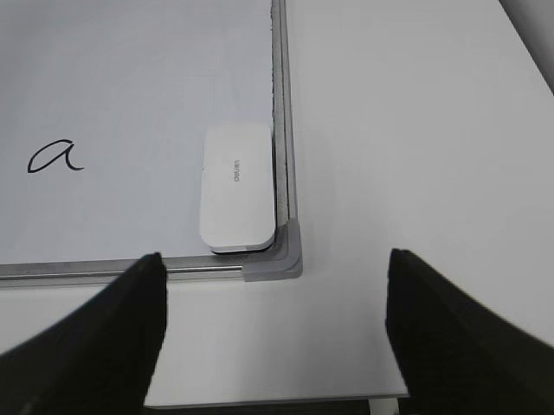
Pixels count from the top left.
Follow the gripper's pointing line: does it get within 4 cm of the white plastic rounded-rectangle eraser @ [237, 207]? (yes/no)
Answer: no
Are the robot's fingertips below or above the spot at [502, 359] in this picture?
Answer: above
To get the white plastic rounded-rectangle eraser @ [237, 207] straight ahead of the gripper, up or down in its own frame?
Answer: down
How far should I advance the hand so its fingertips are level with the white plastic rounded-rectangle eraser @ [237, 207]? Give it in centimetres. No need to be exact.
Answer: approx. 21 cm
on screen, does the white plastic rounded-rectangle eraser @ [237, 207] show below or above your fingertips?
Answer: above
